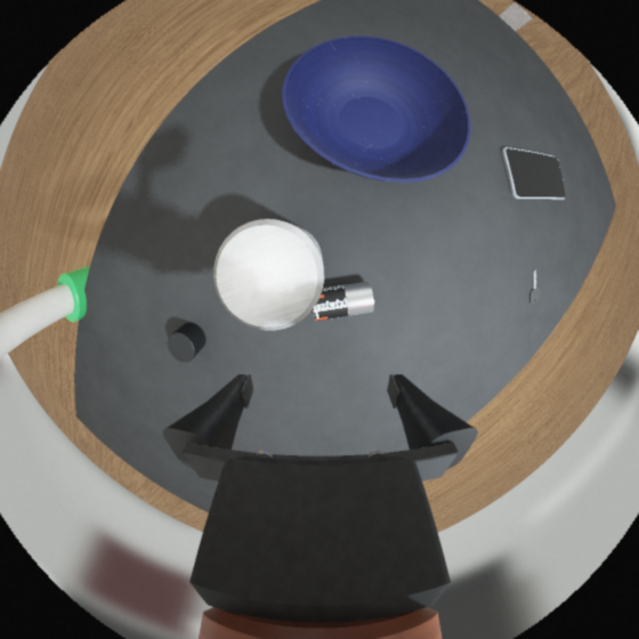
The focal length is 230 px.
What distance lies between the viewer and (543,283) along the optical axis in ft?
0.809

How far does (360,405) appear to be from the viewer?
0.315 metres

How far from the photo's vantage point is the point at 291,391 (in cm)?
30.6

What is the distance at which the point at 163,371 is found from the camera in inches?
11.74

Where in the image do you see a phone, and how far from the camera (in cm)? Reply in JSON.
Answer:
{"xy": [528, 176], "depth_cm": 18.4}

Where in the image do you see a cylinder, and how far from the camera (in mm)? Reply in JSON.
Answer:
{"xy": [186, 341], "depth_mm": 240}

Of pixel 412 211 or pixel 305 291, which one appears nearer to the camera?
pixel 305 291

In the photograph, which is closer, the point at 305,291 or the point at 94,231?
the point at 305,291

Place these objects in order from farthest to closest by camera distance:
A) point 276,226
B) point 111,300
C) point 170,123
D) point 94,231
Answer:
point 94,231, point 111,300, point 170,123, point 276,226

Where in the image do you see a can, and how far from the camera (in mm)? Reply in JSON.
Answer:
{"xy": [269, 274], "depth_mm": 140}

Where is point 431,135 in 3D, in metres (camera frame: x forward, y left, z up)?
(0.171, -0.119, 0.196)

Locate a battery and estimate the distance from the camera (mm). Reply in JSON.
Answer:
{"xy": [345, 301], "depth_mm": 227}

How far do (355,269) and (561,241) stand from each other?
14.81 inches

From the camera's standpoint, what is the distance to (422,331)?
274 millimetres

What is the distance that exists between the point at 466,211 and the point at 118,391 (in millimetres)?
645

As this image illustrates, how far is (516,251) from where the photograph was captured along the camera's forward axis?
0.763ft

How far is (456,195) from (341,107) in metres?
0.165

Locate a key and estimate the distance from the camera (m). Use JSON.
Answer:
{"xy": [534, 291], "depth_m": 0.249}

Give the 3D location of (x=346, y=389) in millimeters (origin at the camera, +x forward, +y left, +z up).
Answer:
(304, -36, -95)

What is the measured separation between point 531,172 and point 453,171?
147 millimetres

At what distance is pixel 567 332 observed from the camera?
1.082 meters

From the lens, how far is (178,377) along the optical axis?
30.1 cm

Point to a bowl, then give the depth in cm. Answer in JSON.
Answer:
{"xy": [377, 108], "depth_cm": 17.6}
